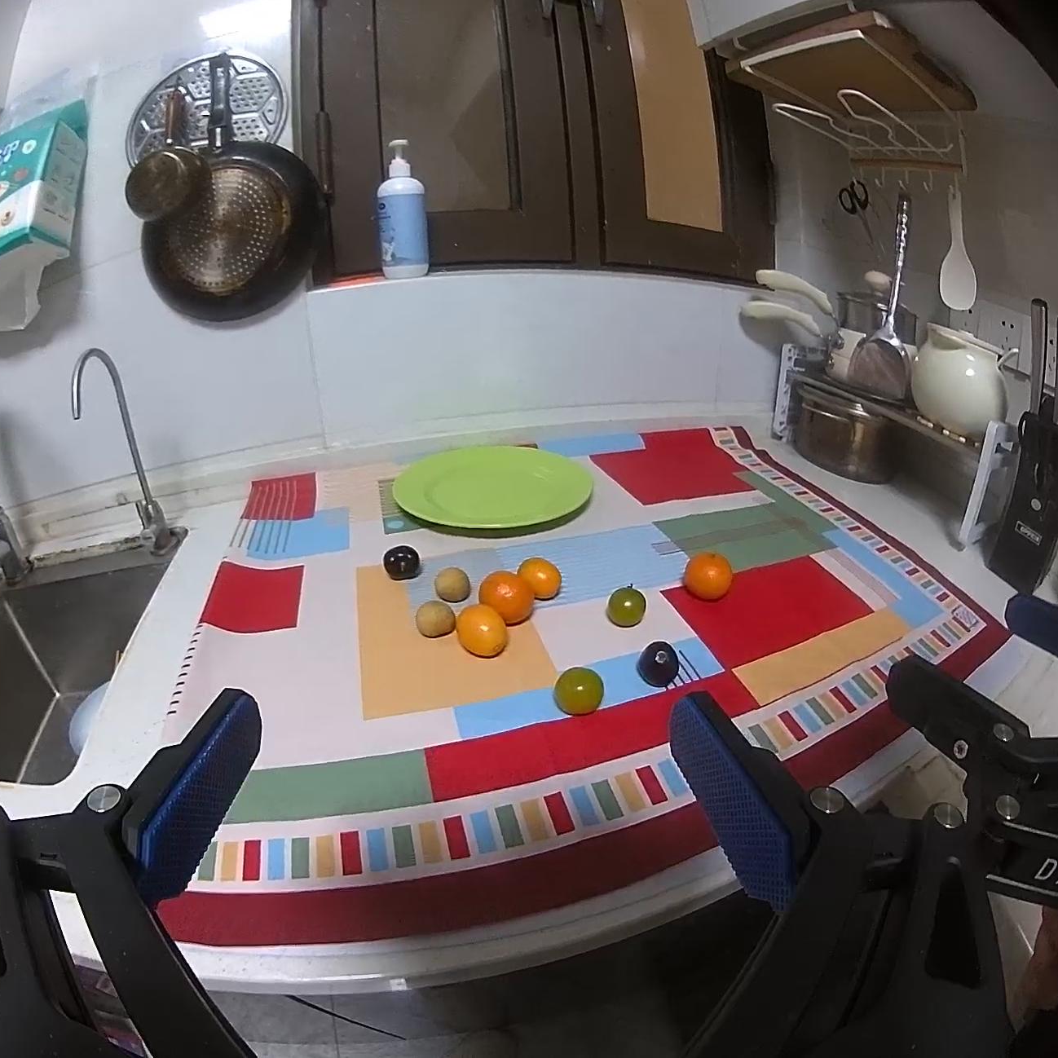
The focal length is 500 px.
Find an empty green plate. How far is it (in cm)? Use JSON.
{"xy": [492, 487], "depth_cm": 57.1}
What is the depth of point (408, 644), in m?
0.352
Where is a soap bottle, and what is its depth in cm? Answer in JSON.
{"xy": [403, 215], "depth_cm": 49.8}
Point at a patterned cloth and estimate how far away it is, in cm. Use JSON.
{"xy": [781, 606], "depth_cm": 35.3}
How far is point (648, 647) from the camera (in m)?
0.302
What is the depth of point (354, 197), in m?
0.523
